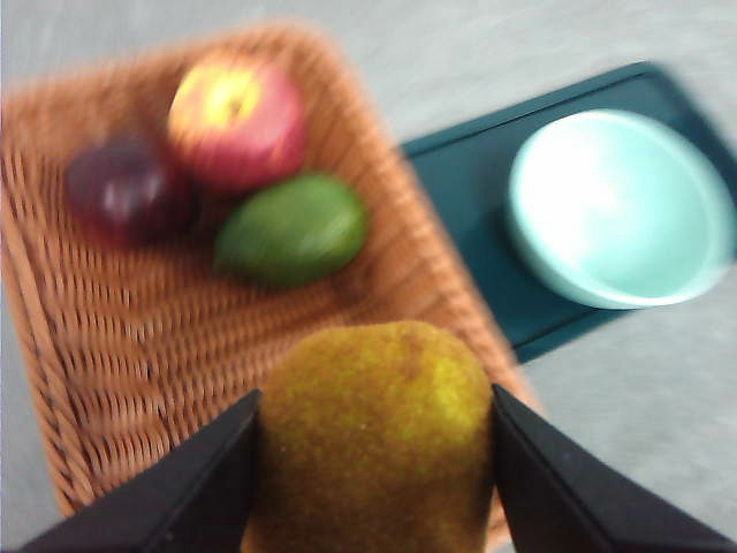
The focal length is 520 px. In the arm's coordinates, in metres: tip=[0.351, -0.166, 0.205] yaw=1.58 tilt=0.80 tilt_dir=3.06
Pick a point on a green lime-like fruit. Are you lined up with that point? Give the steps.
Green lime-like fruit: at (301, 229)
Spot straight below the gripper: (381, 402)
Gap right in the image ≈ -0.030 m
Gap up in the image ≈ 0.106 m
Image right, in the arm's axes = (cos(yaw), sin(yaw)) = (cos(1.58), sin(1.58)) = (-0.009, 1.000)
Image up, in the arm's axes = (-sin(yaw), cos(yaw)) = (-1.000, -0.009)
Move = gap right * image right + gap up * image up = -0.030 * (-0.009, 1.000) + 0.106 * (-1.000, -0.009) = (-0.106, -0.031) m
New position = tip + move = (0.351, -0.166) + (-0.106, -0.031) = (0.245, -0.197) m
Distance to move = sqrt((-0.106)^2 + (-0.031)^2) = 0.110 m
Lined up (within 0.02 m)? 0.110 >= 0.02, so no
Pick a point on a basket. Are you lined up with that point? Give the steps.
Basket: at (142, 342)
Spot straight below the gripper: (381, 402)
Gap right in the image ≈ -0.111 m
Gap up in the image ≈ 0.062 m
Image right, in the arm's axes = (cos(yaw), sin(yaw)) = (cos(1.58), sin(1.58)) = (-0.009, 1.000)
Image up, in the arm's axes = (-sin(yaw), cos(yaw)) = (-1.000, -0.009)
Move = gap right * image right + gap up * image up = -0.111 * (-0.009, 1.000) + 0.062 * (-1.000, -0.009) = (-0.061, -0.112) m
New position = tip + move = (0.351, -0.166) + (-0.061, -0.112) = (0.290, -0.278) m
Distance to move = sqrt((-0.061)^2 + (-0.112)^2) = 0.128 m
Lined up (within 0.02 m)? 0.128 >= 0.02, so no
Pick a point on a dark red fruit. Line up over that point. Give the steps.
Dark red fruit: at (129, 195)
Spot straight below the gripper: (381, 402)
Gap right in the image ≈ -0.110 m
Gap up in the image ≈ 0.117 m
Image right, in the arm's axes = (cos(yaw), sin(yaw)) = (cos(1.58), sin(1.58)) = (-0.009, 1.000)
Image up, in the arm's axes = (-sin(yaw), cos(yaw)) = (-1.000, -0.009)
Move = gap right * image right + gap up * image up = -0.110 * (-0.009, 1.000) + 0.117 * (-1.000, -0.009) = (-0.116, -0.111) m
New position = tip + move = (0.351, -0.166) + (-0.116, -0.111) = (0.235, -0.277) m
Distance to move = sqrt((-0.116)^2 + (-0.111)^2) = 0.161 m
Lined up to begin with (within 0.02 m)? 0.161 >= 0.02, so no
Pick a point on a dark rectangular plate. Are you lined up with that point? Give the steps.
Dark rectangular plate: at (462, 161)
Spot straight below the gripper: (381, 402)
Gap right in the image ≈ 0.072 m
Gap up in the image ≈ 0.196 m
Image right, in the arm's axes = (cos(yaw), sin(yaw)) = (cos(1.58), sin(1.58)) = (-0.009, 1.000)
Image up, in the arm's axes = (-sin(yaw), cos(yaw)) = (-1.000, -0.009)
Move = gap right * image right + gap up * image up = 0.072 * (-0.009, 1.000) + 0.196 * (-1.000, -0.009) = (-0.197, 0.070) m
New position = tip + move = (0.351, -0.166) + (-0.197, 0.070) = (0.154, -0.096) m
Distance to move = sqrt((-0.197)^2 + 0.070^2) = 0.209 m
Lined up (within 0.02 m)? 0.209 >= 0.02, so no
